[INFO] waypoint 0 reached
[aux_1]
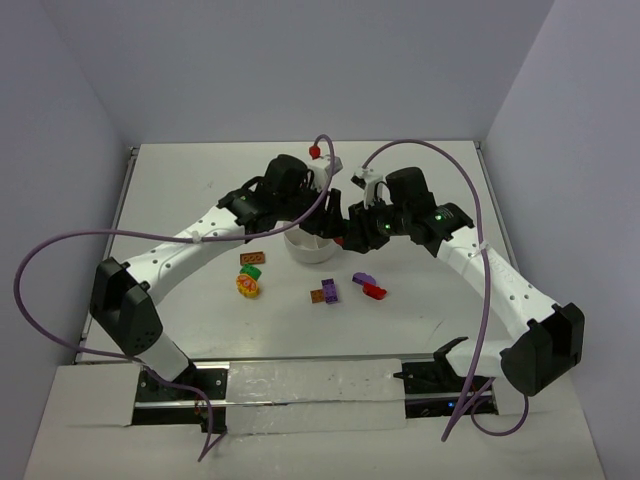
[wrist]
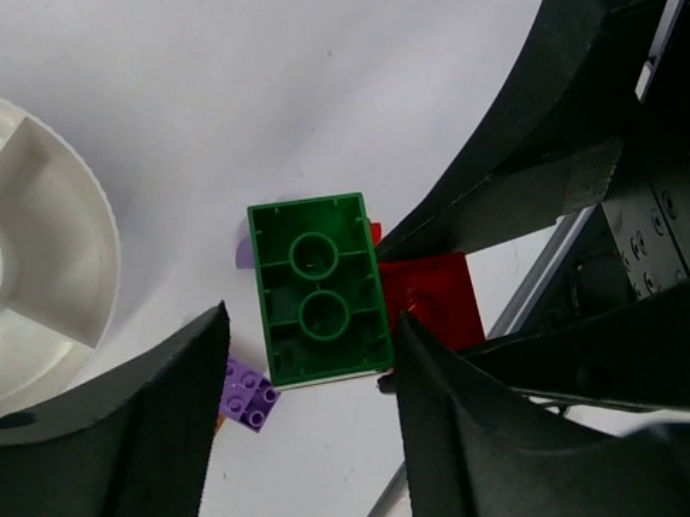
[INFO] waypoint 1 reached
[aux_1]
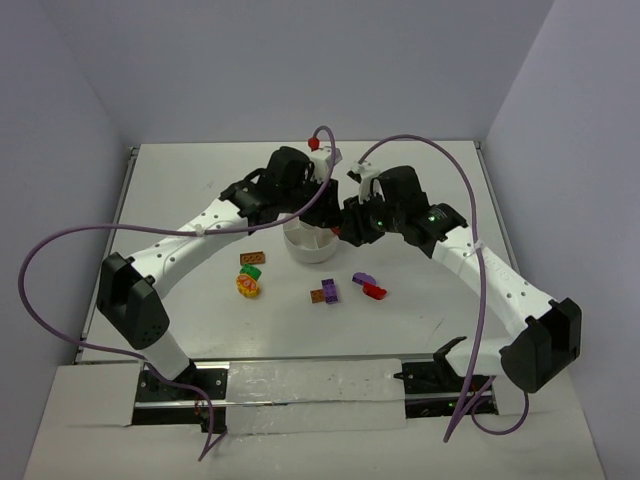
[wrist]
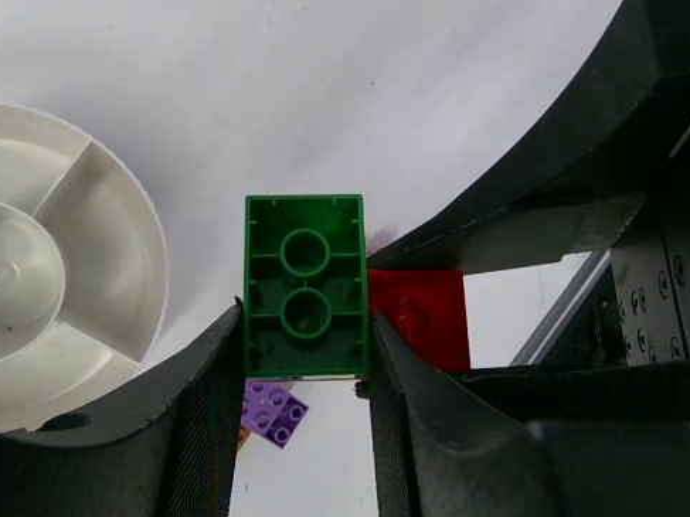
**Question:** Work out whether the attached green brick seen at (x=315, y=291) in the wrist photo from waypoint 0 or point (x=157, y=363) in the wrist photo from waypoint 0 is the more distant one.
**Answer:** The attached green brick seen at (x=315, y=291) in the wrist photo from waypoint 0

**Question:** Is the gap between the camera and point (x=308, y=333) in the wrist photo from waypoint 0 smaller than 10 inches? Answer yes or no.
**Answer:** Yes

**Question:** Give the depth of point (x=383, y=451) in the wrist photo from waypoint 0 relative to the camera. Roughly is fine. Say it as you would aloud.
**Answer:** Sixteen inches

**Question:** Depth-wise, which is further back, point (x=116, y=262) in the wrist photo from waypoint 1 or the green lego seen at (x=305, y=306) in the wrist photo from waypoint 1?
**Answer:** Point (x=116, y=262) in the wrist photo from waypoint 1

